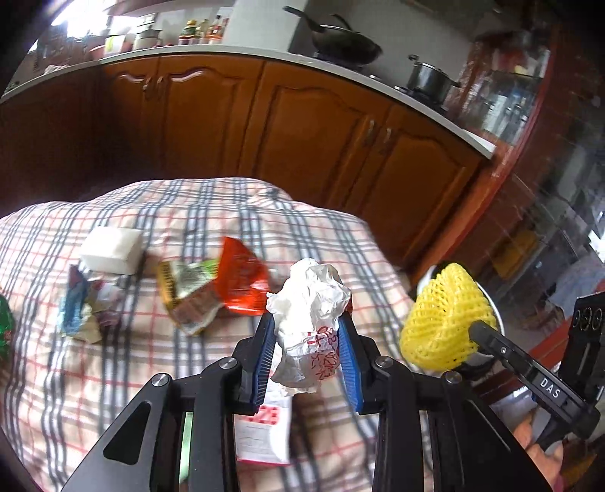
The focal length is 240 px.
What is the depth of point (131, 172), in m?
0.867
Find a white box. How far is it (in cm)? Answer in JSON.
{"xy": [110, 250], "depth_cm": 20.5}
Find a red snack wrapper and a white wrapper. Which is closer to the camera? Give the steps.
Red snack wrapper: pixel (242, 277), depth ≈ 21.6 cm
White wrapper: pixel (307, 308), depth ≈ 10.9 cm
Depths: 10.9 < 21.6
Closer to the camera: white wrapper
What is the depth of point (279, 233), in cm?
35.1
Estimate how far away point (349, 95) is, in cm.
64.5
